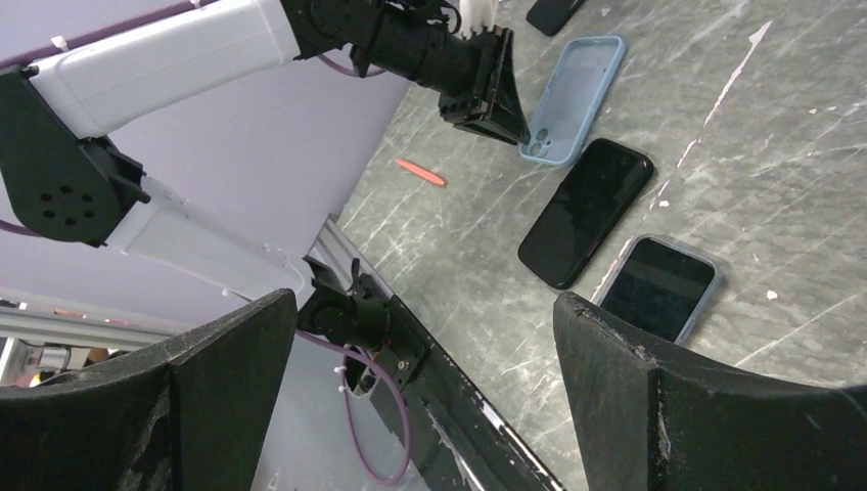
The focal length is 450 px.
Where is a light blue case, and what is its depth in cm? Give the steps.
Pixel: (591, 56)
Edges: (543, 163), (600, 37)
Size in the image = √((600 - 543)² + (163 - 37)²) = 138 px
True size ≈ 15.5 cm
Depth = focal length × true size / size in the image = 450 × 15.5 / 138 = 50.5 cm
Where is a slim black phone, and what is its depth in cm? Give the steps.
Pixel: (603, 183)
Edges: (539, 275), (628, 148)
Size in the image = √((628 - 539)² + (275 - 148)²) = 155 px
True size ≈ 15.0 cm
Depth = focal length × true size / size in the image = 450 × 15.0 / 155 = 43.5 cm
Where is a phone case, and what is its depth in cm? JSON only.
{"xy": [664, 239], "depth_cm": 38.5}
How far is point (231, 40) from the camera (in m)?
0.345
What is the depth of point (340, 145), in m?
0.779
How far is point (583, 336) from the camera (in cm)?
11.6
